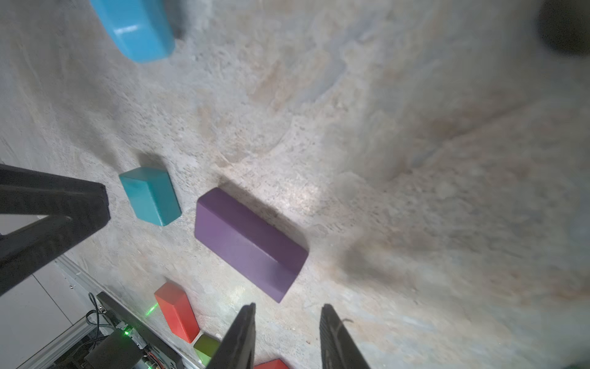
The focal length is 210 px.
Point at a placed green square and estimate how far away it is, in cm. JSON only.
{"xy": [206, 346], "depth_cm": 21.7}
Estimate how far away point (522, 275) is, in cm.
6.7
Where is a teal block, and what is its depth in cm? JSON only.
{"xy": [146, 182], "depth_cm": 12.1}
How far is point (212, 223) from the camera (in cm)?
10.5
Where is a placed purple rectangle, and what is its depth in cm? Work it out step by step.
Location: (261, 252)
Endpoints: (196, 207), (295, 278)
Apparent size = sqrt((295 - 196)^2 + (278 - 207)^2) = 122 px
Real size ≈ 5.9 cm
Distance from the camera = focal length * real size / apparent size = 210 * 5.9 / 122 = 10.2 cm
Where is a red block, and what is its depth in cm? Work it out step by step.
Location: (171, 296)
Endpoints: (164, 283), (192, 341)
Apparent size = sqrt((192 - 164)^2 + (341 - 283)^2) = 64 px
Real size ≈ 6.5 cm
Distance from the camera = focal length * real size / apparent size = 210 * 6.5 / 64 = 21.3 cm
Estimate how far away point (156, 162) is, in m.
0.13
